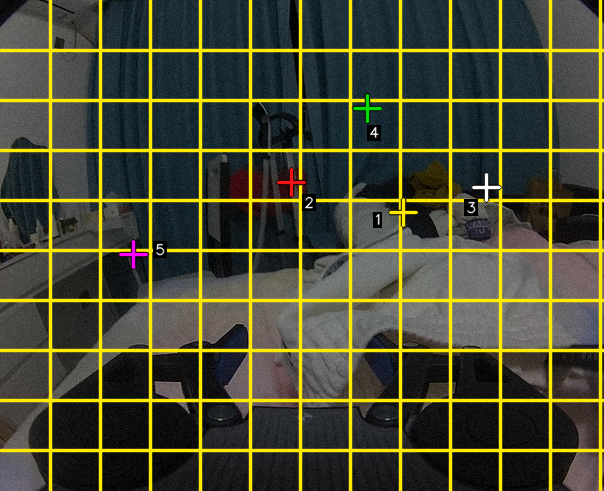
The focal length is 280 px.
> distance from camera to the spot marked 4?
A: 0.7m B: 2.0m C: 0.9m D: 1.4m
D: 1.4m
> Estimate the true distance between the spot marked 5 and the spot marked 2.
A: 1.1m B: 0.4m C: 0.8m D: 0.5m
A: 1.1m
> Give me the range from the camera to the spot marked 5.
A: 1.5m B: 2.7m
A: 1.5m
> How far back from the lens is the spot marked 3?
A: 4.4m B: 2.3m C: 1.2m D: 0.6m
C: 1.2m
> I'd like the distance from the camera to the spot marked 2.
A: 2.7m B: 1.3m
B: 1.3m
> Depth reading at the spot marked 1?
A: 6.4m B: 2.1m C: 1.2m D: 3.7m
C: 1.2m
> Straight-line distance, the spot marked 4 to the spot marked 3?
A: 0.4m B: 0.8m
B: 0.8m
